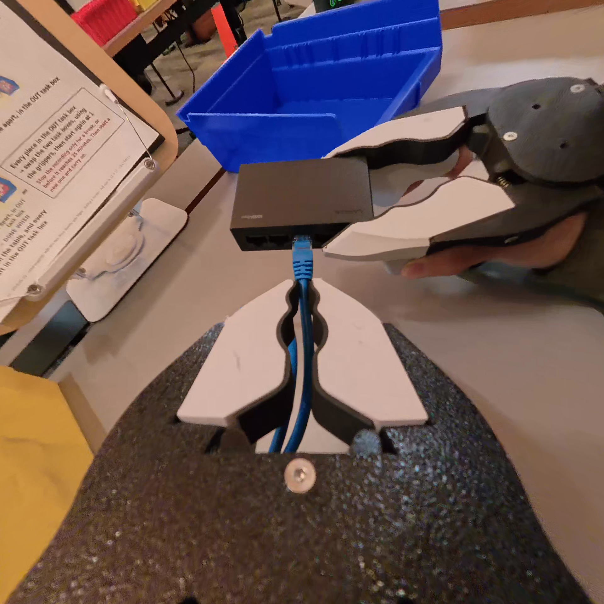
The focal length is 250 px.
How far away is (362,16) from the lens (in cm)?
32.2

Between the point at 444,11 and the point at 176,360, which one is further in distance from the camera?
the point at 444,11

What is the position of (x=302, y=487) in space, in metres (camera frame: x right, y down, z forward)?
(0.000, 0.038, 0.052)

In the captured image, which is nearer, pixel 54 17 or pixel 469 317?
pixel 469 317

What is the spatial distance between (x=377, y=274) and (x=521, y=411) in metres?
0.152

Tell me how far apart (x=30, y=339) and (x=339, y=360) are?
580 mm

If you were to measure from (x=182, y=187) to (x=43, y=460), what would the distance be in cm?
43.7

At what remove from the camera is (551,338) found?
0.608ft

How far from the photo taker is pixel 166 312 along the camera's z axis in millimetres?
339

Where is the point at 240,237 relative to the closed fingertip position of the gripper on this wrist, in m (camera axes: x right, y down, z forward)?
(-0.037, -0.029, 0.009)

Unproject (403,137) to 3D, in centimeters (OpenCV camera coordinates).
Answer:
(6.1, -9.9, 15.2)

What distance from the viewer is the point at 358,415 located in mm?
64

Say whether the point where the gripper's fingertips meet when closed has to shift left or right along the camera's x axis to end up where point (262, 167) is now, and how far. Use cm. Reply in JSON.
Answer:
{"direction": "left", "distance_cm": 2.5}

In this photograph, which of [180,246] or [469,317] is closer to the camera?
[469,317]

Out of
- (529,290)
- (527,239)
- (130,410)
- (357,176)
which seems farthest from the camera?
(529,290)

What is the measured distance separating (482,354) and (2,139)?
1.605 feet

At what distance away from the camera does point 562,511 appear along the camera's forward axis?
14.7 centimetres

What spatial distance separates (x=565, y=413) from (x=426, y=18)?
420mm

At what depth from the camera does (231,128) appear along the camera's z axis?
1.069ft

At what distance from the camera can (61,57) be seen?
0.906ft

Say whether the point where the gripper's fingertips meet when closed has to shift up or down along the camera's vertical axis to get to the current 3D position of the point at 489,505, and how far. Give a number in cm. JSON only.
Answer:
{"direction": "down", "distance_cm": 4.9}

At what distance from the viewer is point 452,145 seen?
0.150m

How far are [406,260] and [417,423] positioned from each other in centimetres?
11.8

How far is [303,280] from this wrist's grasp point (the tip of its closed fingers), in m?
0.003

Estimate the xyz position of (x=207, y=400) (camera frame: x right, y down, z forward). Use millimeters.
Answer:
(-25, 26, 67)

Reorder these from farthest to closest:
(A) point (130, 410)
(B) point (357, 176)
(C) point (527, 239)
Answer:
1. (B) point (357, 176)
2. (C) point (527, 239)
3. (A) point (130, 410)

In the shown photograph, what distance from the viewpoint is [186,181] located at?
48.2 cm
